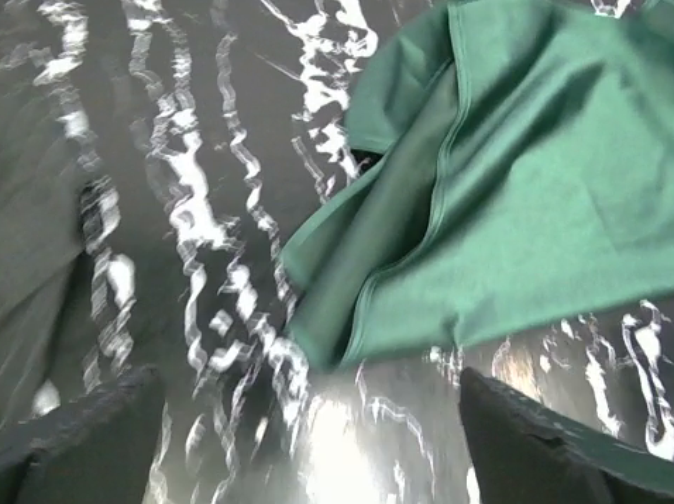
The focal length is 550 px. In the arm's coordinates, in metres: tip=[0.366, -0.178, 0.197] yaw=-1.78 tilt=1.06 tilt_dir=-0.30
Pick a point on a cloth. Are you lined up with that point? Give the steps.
Cloth: at (568, 151)
Where the gripper would land if it went straight down: (266, 400)
Gap right in the image ≈ 0.200 m
Gap up in the image ≈ 0.172 m
Image right, in the arm's axes = (cos(yaw), sin(yaw)) = (cos(-1.78), sin(-1.78)) = (-0.208, -0.978)
Image up, in the arm's axes = (-sin(yaw), cos(yaw)) = (0.978, -0.208)
Move = gap right × image right + gap up × image up = 0.200 × (-0.208, -0.978) + 0.172 × (0.978, -0.208) = (0.127, -0.231) m
Target = tip + move = (0.366, -0.178) + (0.127, -0.231) = (0.493, -0.409) m
Length of the move = √(0.127² + (-0.231)²) = 0.264 m
Lined up (within 0.02 m)? 0.264 ≥ 0.02, so no
